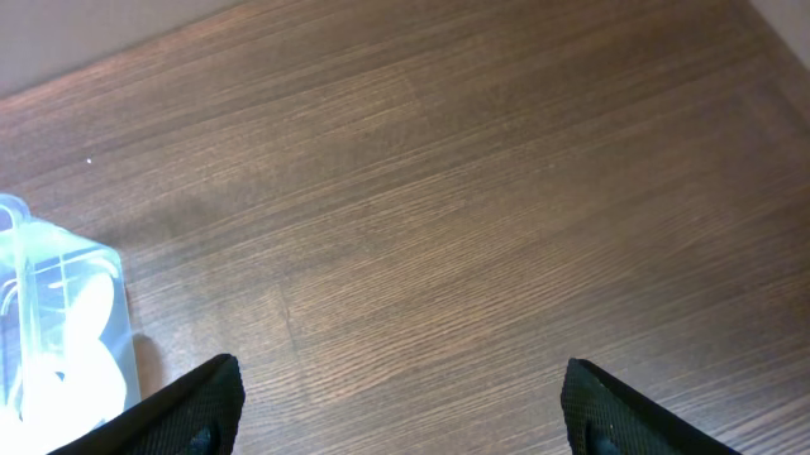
left or right of the gripper, the container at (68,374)?
(A) right
(B) left
B
What is the depth value of the container?
(A) 30.9cm
(B) 48.5cm
(C) 19.6cm
(D) 12.5cm
A
